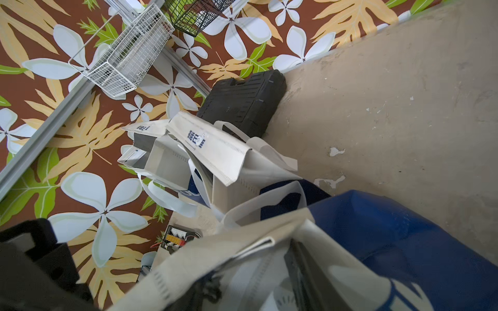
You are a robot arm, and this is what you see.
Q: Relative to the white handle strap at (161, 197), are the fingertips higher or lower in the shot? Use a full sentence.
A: In the shot, the fingertips appear lower than the white handle strap at (161, 197).
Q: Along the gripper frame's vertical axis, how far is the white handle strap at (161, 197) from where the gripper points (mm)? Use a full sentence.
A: For the arm to point straight at the white handle strap at (161, 197), its up/down shift in the end effector's frame is 122 mm down.
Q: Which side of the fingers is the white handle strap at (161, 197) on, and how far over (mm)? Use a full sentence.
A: The arm's lateral step to align the jaws with the white handle strap at (161, 197) is 162 mm left.
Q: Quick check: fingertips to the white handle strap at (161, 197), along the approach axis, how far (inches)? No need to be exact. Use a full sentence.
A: Only counting the approach direction, the white handle strap at (161, 197) is forward of the fingertip plane by 8 in.
